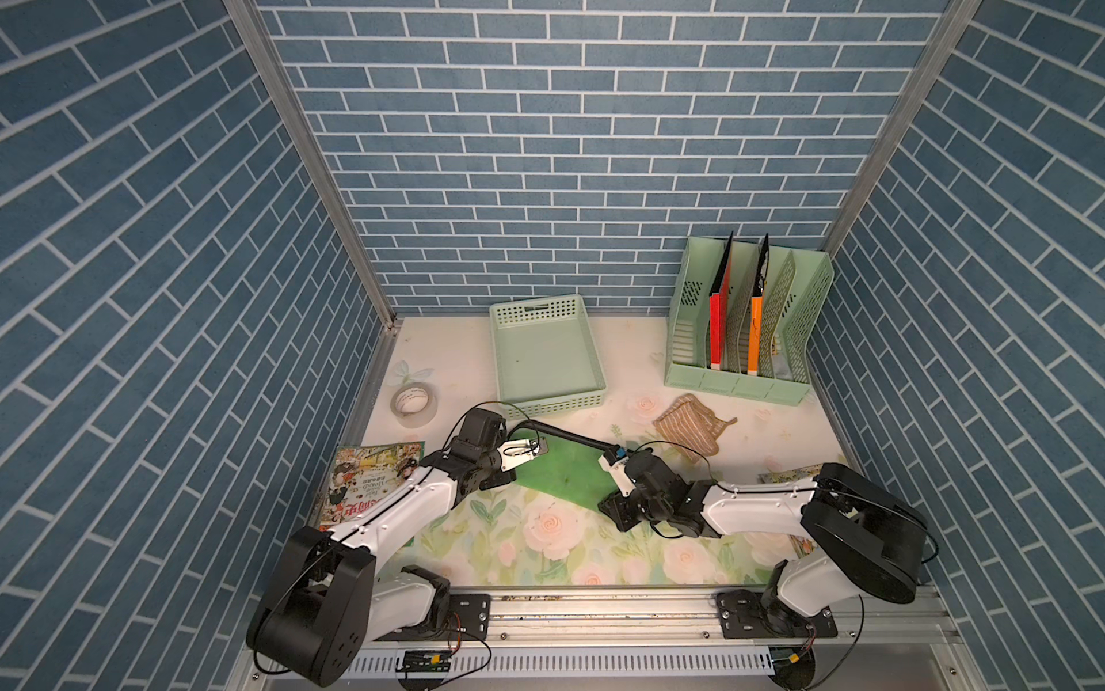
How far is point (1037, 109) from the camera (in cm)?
60.4
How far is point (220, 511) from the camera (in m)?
0.671
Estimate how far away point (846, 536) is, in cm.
44.9
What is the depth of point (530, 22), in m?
0.731
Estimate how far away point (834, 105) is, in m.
0.837
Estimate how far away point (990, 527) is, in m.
0.678
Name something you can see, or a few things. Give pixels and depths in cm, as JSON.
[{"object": "orange folder", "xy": [757, 298], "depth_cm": 84.7}, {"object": "green plastic basket", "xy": [546, 361], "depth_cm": 112.7}, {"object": "red folder", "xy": [717, 306], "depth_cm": 88.8}, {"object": "roll of clear tape", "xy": [415, 405], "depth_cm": 103.0}, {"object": "green file organizer", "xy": [751, 312], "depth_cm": 86.7}]
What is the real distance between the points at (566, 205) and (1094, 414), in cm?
92.7
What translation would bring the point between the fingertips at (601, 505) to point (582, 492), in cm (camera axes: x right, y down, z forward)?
-3.9, -2.3, 1.2
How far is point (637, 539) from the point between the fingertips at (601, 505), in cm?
9.6
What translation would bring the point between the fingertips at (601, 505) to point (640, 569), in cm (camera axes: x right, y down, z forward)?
7.1, 9.9, -6.3
